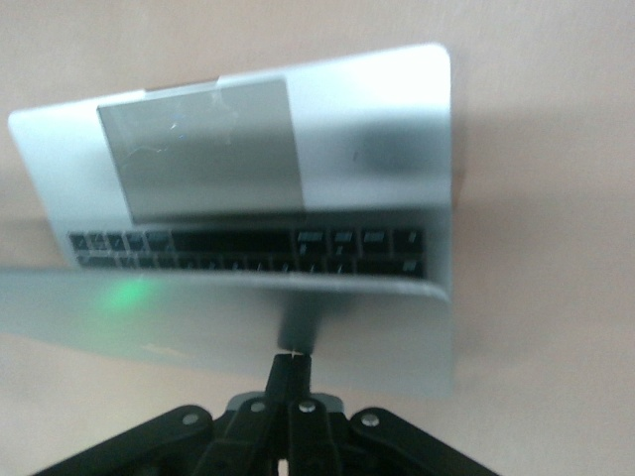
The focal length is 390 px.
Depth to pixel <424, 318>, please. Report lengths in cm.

approximately 15.5 cm

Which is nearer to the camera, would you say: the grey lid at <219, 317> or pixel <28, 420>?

the grey lid at <219, 317>

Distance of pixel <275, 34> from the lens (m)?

approximately 0.205 m

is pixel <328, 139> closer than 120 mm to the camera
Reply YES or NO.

NO

